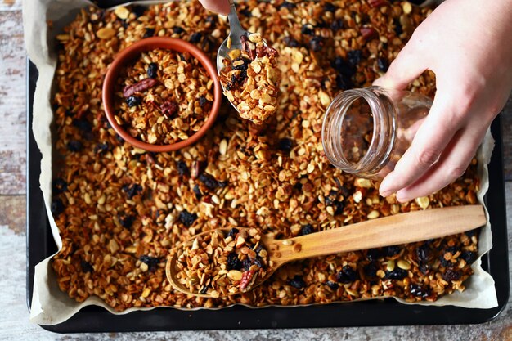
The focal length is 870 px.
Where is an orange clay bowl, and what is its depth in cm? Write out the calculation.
Location: (133, 55)
Opposite edges: (105, 74), (220, 105)
Size in pixels = sqrt((220 - 105)^2 + (105 - 74)^2) = 119 px
Actual size ≈ 9.3 cm
Depth = focal length * actual size / size in pixels = 870 * 9.3 / 119 = 68.0 cm
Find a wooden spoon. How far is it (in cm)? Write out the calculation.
Location: (357, 237)
Opposite edges: (168, 274), (484, 213)
Size in pixels = sqrt((484 - 168)^2 + (274 - 213)^2) = 322 px
Actual size ≈ 25.0 cm
Depth = focal length * actual size / size in pixels = 870 * 25.0 / 322 = 67.5 cm
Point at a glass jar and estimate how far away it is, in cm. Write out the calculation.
Location: (371, 128)
Opposite edges: (325, 154), (428, 97)
Size in pixels = sqrt((428 - 325)^2 + (154 - 97)^2) = 118 px
Actual size ≈ 8.8 cm
Depth = focal length * actual size / size in pixels = 870 * 8.8 / 118 = 64.9 cm
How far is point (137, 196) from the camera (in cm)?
70.4
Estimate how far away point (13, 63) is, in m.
0.748
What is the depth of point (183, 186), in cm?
70.2
